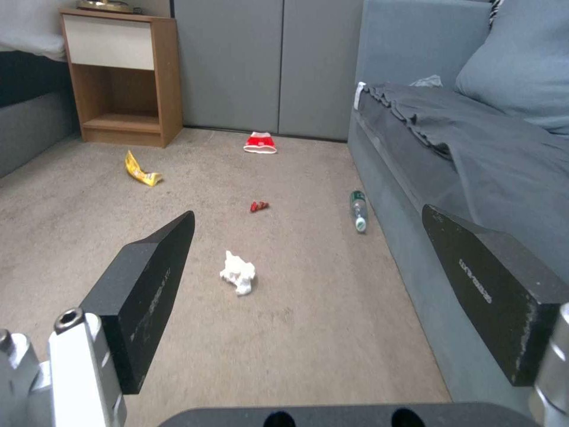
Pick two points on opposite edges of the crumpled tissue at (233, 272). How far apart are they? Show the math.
True size ≈ 8.7 cm
Edge pixels: (221, 269), (254, 278)
Size in pixels = √((254 − 221)² + (278 − 269)²) = 34 px
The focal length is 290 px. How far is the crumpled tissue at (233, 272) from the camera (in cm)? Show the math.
Depth = focal length × true size / size in pixels = 290 × 8.7 / 34 = 74.2 cm
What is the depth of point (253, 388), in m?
0.498
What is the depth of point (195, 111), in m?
1.562
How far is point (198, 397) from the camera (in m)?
0.476
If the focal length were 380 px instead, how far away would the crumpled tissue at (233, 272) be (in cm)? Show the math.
Depth = focal length × true size / size in pixels = 380 × 8.7 / 34 = 97.2 cm
